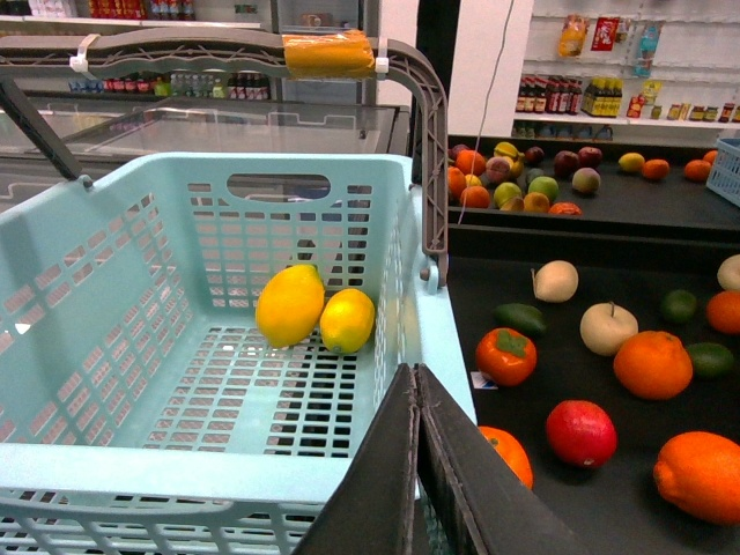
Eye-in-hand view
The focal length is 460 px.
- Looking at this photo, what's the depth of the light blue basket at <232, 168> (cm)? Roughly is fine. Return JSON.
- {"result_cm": 47}
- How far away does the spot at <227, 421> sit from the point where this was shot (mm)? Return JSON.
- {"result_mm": 407}
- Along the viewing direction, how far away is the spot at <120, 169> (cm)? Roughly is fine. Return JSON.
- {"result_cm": 43}
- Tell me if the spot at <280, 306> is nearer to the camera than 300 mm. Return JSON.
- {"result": false}
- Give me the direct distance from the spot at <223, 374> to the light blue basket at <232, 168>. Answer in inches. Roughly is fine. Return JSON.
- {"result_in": 8}
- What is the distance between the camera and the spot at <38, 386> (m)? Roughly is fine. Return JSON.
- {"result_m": 0.31}
